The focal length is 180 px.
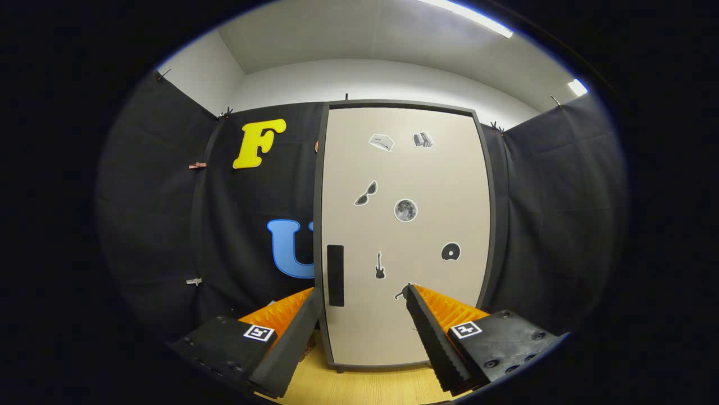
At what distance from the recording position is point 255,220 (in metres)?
0.76

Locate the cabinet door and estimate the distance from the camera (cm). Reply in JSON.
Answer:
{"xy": [404, 236], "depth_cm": 33.9}

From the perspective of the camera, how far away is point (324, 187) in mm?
358

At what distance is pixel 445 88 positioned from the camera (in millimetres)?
984

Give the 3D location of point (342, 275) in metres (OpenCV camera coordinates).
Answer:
(-0.041, 0.149, 0.344)

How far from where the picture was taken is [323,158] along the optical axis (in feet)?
1.19

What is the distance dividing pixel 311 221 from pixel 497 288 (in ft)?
4.10

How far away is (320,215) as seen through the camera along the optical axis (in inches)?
13.95

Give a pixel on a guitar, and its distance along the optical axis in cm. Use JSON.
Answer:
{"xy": [379, 268], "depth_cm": 33.9}

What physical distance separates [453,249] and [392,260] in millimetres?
125

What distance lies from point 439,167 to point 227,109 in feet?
4.53

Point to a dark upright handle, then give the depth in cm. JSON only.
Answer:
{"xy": [335, 275], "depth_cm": 34.5}

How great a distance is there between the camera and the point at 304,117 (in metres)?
0.85

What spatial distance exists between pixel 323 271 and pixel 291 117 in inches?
37.06

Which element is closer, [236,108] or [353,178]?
[353,178]

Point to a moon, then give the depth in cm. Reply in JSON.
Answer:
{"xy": [404, 210], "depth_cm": 34.2}

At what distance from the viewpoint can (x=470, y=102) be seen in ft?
3.23

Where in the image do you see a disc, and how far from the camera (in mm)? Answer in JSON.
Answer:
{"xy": [450, 251], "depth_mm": 329}

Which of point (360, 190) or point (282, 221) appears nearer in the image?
point (360, 190)

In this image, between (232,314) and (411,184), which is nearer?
(411,184)

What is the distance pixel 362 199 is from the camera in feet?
1.15

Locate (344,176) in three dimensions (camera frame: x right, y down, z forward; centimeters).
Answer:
(-3.9, -7.5, 35.6)
